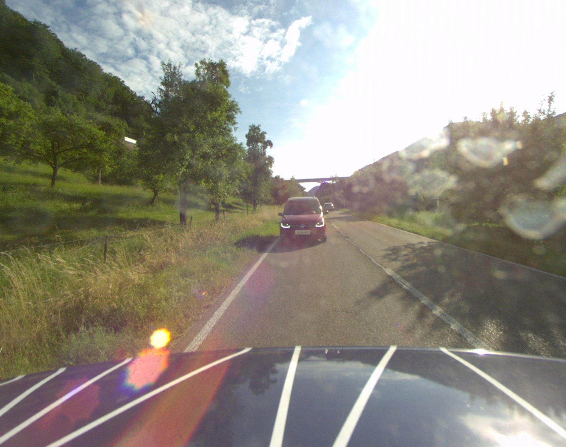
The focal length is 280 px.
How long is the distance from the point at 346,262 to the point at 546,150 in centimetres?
964

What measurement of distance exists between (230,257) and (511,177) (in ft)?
34.6

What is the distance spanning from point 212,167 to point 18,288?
10.3 m

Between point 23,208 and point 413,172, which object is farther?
point 413,172

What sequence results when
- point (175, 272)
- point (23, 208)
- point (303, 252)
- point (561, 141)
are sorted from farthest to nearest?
1. point (23, 208)
2. point (561, 141)
3. point (303, 252)
4. point (175, 272)

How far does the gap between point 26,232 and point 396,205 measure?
104 ft

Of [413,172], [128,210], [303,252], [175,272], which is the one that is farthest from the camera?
[413,172]

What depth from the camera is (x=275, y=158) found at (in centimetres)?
3039

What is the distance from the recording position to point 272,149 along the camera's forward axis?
3202 centimetres

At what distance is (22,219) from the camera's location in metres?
11.9

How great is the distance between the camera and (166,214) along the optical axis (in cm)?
1967

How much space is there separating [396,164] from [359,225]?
49.5 feet

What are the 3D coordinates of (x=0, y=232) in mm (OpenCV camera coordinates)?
(-9634, 291, 10328)

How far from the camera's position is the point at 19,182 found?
1908 cm

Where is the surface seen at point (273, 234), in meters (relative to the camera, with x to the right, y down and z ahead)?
(-0.41, 0.55, 14.24)

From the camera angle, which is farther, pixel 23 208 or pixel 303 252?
pixel 23 208

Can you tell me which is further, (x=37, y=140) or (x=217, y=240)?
(x=37, y=140)

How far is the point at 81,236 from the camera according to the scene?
11404 millimetres

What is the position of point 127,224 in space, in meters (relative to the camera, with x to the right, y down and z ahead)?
(-7.66, 0.02, 14.57)

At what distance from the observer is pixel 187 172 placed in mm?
12476

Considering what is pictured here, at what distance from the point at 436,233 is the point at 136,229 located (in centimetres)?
1367

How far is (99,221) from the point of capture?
13.9 m

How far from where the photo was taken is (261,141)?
30218mm
